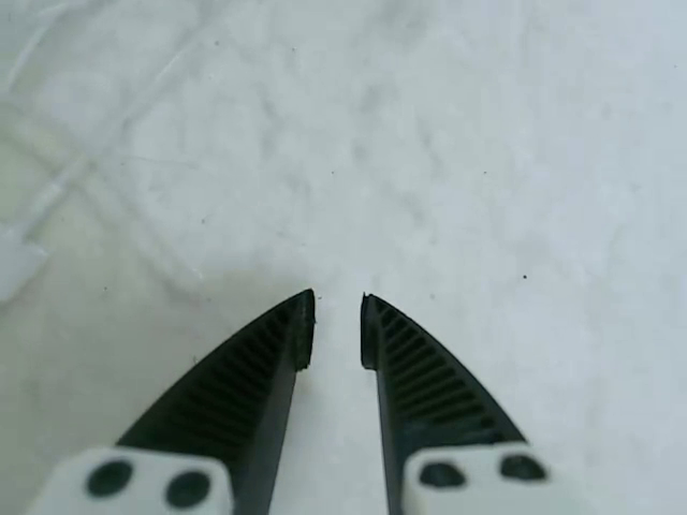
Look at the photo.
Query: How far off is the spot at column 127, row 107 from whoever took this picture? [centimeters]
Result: About 16.0 centimeters
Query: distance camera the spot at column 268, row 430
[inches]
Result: About 3.9 inches
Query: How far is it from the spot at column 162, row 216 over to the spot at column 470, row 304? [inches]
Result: About 4.1 inches
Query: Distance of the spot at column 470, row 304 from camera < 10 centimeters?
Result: No
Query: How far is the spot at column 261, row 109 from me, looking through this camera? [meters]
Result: About 0.166 meters
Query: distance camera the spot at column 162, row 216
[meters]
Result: About 0.154 meters
